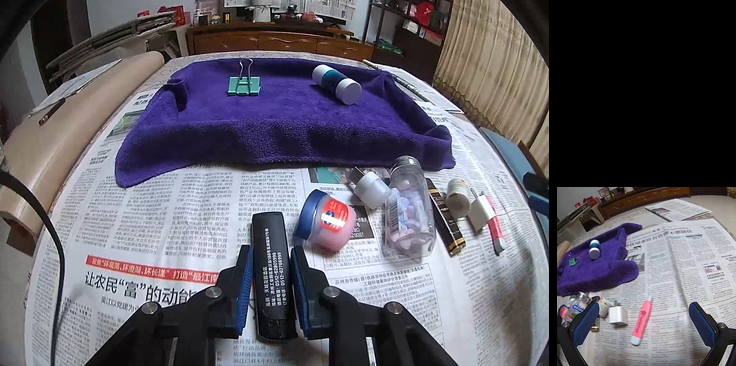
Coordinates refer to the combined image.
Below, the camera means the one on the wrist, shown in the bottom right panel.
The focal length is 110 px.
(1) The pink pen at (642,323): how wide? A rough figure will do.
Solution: I'd estimate 2 centimetres.
